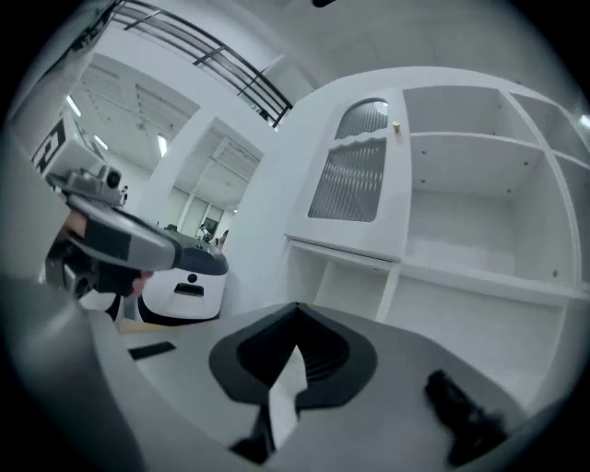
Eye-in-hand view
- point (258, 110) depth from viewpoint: 66.0 inches.
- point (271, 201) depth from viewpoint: 43.3 inches.
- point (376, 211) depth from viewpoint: 10.0 inches.
